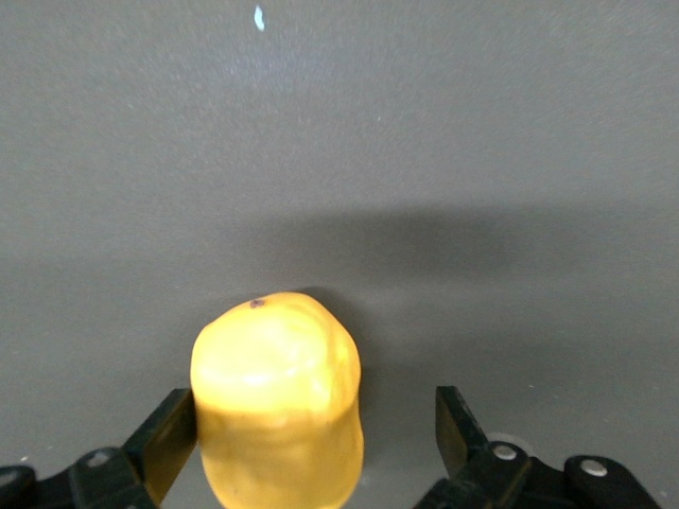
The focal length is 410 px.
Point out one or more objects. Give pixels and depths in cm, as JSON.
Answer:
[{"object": "potato", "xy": [279, 398], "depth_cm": 13.2}]

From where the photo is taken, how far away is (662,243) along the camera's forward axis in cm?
16.3

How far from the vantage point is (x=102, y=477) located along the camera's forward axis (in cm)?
9.7

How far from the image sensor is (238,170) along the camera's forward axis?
0.500 ft

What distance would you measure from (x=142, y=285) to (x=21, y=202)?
5.3 centimetres

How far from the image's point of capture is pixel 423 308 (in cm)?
16.9

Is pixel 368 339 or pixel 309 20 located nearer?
pixel 309 20

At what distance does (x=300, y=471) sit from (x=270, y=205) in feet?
0.309

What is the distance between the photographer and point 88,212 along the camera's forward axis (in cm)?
15.6

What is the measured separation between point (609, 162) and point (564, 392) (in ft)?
0.327

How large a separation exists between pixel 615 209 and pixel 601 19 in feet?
0.224

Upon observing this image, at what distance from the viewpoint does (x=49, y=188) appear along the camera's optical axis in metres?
0.153

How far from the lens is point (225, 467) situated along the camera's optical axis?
139 millimetres

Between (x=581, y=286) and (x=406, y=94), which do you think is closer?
(x=406, y=94)

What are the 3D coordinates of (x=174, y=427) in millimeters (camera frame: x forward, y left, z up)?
(132, 54, -55)

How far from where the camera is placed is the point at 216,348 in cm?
14.0

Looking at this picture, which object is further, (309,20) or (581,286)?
(581,286)

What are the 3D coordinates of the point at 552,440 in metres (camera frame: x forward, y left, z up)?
(0.188, -0.096, -0.084)
